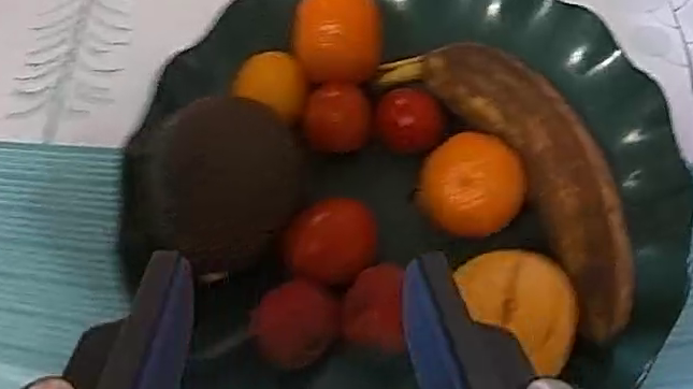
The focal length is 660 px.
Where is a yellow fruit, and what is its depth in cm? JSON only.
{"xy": [521, 312], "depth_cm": 19.2}
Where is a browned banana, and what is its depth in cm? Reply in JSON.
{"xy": [553, 147], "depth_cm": 24.2}
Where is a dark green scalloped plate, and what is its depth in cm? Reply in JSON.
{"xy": [590, 71], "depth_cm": 27.8}
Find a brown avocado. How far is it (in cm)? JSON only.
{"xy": [224, 184], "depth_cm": 23.2}
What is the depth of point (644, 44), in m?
0.307
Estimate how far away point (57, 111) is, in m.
0.323
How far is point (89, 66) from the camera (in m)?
0.336
